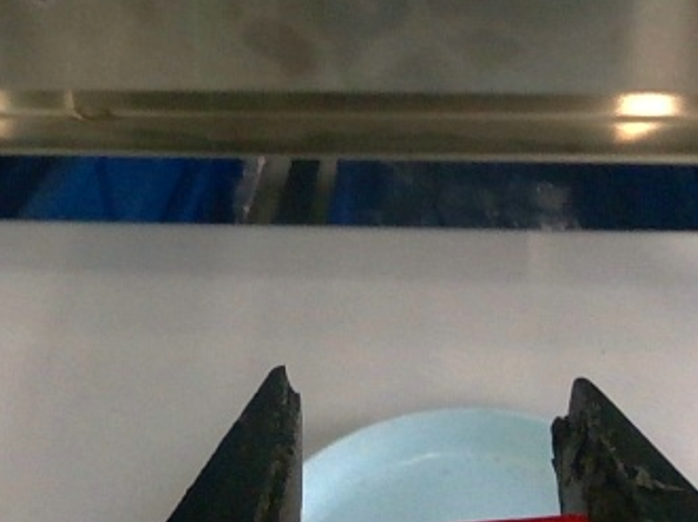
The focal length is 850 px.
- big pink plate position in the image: not in this picture
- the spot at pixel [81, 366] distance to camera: 38.3 cm
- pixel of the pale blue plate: [424, 470]
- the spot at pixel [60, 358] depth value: 38.6 cm
